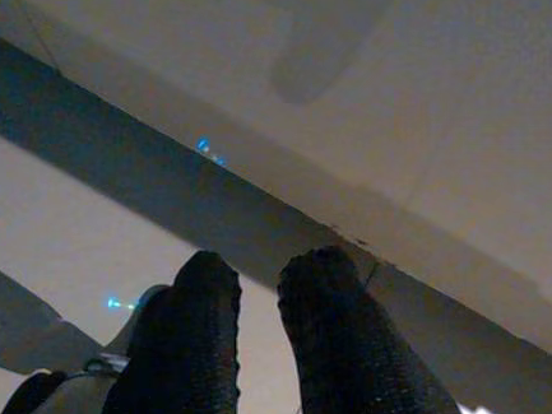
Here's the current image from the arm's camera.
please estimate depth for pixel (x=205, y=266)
8.6 centimeters
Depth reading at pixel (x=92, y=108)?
61.1 centimeters
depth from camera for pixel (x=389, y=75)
24.8 centimeters
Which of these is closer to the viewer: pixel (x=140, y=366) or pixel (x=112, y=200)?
Pixel (x=140, y=366)
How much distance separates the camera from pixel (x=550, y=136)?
23.0 centimeters
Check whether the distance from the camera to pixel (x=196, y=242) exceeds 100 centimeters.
No
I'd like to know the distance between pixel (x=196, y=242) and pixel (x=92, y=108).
20.7 centimeters
